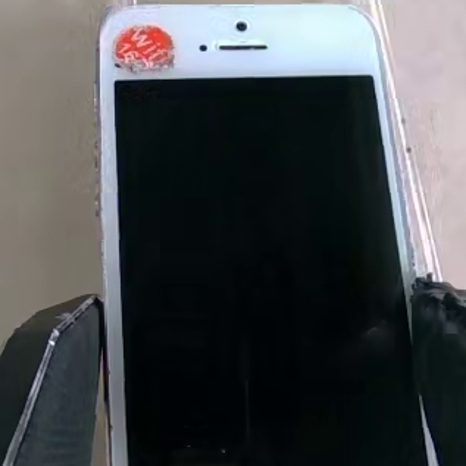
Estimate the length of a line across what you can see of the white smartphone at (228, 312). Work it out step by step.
Physical span ≈ 5.1 cm
Opposite edges: (108, 317), (408, 306)
Span in pixels = sqrt((408 - 108)^2 + (317 - 306)^2) = 300 px
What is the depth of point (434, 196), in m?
0.126
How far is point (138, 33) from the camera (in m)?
0.109
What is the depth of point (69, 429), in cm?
7.9
